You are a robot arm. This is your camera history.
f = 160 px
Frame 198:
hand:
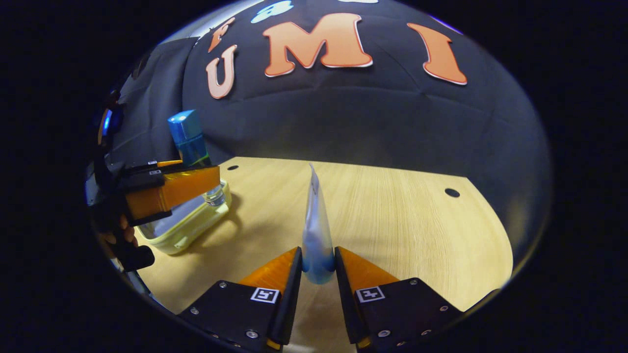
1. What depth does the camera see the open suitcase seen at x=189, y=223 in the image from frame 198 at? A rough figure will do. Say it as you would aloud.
twenty-three centimetres
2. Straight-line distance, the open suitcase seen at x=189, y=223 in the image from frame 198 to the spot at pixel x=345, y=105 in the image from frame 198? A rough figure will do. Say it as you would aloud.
fifty-four centimetres
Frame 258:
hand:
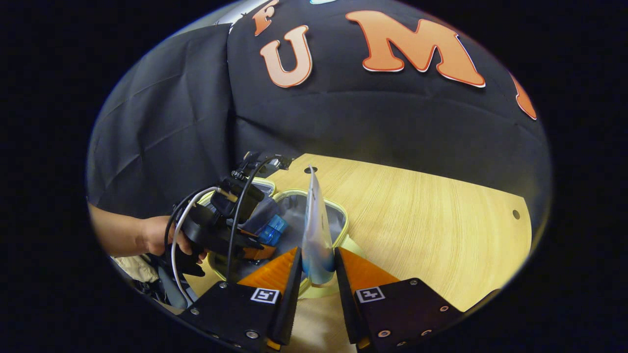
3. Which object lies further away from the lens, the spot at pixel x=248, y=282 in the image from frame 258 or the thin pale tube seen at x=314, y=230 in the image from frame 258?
the thin pale tube seen at x=314, y=230 in the image from frame 258
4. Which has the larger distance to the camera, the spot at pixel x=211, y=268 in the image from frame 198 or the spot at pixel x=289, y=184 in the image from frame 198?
the spot at pixel x=289, y=184 in the image from frame 198
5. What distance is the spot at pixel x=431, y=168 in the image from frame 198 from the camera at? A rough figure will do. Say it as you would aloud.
forty-five centimetres
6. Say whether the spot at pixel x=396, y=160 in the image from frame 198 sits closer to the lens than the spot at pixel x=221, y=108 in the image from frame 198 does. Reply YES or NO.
YES
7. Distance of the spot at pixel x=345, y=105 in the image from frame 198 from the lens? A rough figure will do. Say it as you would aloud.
forty-three centimetres
